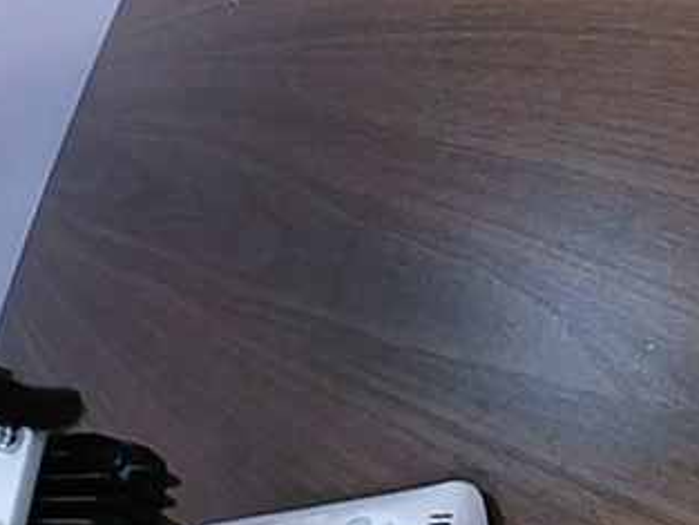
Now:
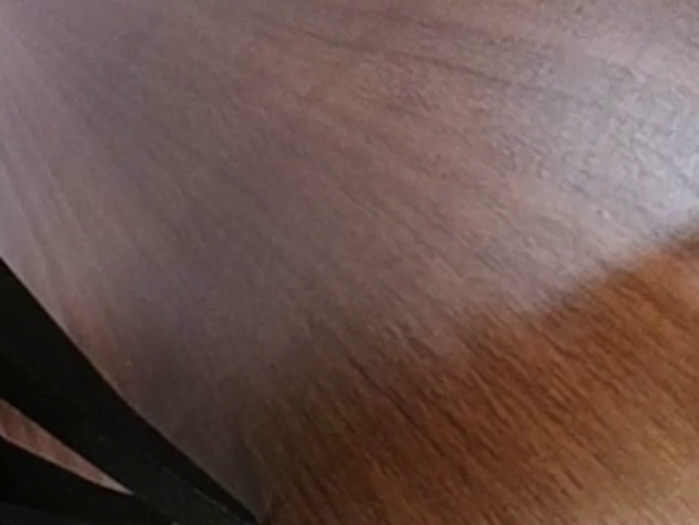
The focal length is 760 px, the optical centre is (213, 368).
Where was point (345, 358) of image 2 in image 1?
[239, 440]
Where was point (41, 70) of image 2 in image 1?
[78, 318]
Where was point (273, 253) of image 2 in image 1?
[211, 406]
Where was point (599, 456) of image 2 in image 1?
[315, 448]
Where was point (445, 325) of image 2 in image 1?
[270, 419]
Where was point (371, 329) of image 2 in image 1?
[248, 427]
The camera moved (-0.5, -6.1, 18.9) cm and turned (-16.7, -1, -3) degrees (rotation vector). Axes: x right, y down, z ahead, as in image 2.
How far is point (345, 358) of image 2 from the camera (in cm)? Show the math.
In image 1: (239, 440)
Lens distortion: small
With the camera's turn undone = (239, 440) rotated by (16.7, 1, 3) degrees = (255, 218)
Disparity in y = 218 - 358 = -140 px
Pixels from centre = 218 - 368 = -150 px
Depth = (focal length × move down - pixels from centre × move ahead) / disparity = (760 × (-6.1) - (-150) × 18.9) / (-140) = (-4636 - (-2835)) / (-140) = -1801 / (-140) = 12.9 cm
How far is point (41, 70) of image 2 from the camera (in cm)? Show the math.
In image 1: (78, 318)
Lens distortion: too large to triangulate
Estimated depth ≈ 30.7 cm
